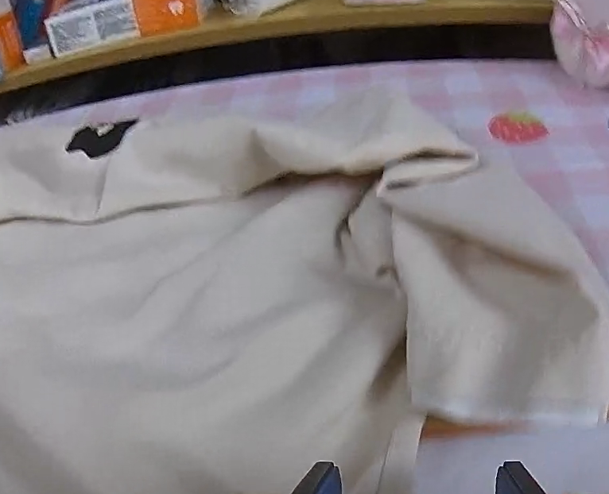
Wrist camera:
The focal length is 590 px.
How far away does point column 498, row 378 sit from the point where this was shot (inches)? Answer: 7.3 inches
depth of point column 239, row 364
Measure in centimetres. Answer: 24.3 centimetres
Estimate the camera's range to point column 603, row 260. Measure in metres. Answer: 0.257 metres
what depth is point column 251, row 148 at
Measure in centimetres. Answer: 30.0 centimetres
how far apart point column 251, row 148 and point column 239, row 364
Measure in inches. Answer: 4.5 inches
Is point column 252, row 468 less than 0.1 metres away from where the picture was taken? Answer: Nope
